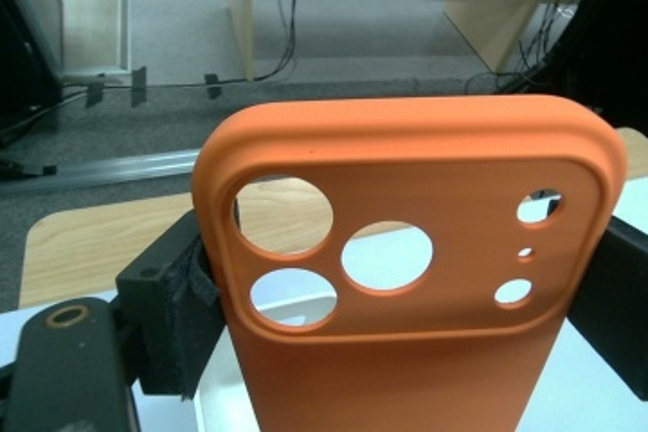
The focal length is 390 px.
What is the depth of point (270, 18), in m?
1.80
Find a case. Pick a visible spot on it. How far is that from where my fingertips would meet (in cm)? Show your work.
Where the fingertips would meet: pixel (385, 223), depth ≈ 11.2 cm
Case: pixel (438, 360), depth ≈ 9.0 cm
Forward = object depth - fingertip depth = 9.0 - 11.2 = -2.2 cm
Right of the fingertips ≈ 1.0 cm
Down from the fingertips ≈ 3.2 cm
Straight-line distance = √(forward² + right² + down²) = √((-2.2)² + 1.0² + 3.2²) = 4.0 cm
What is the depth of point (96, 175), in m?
1.20
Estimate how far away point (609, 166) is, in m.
0.07
